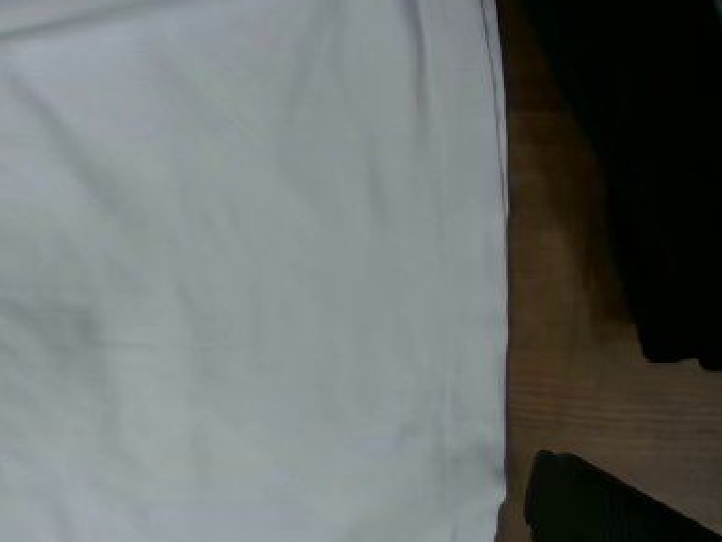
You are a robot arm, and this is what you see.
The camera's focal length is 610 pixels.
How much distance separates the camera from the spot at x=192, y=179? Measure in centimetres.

26.5 cm

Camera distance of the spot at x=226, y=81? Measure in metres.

0.259 m

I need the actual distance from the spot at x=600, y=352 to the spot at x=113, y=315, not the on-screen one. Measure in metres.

0.217 m

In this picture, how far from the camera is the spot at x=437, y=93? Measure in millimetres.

261 mm

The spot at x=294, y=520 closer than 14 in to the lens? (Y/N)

Y

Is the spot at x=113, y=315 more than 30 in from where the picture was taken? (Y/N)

N

